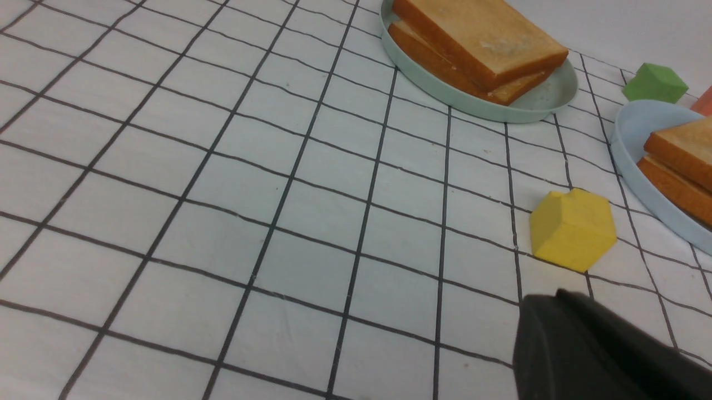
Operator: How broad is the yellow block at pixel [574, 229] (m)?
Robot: 0.052 m
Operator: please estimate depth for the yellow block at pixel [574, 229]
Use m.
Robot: 0.289 m
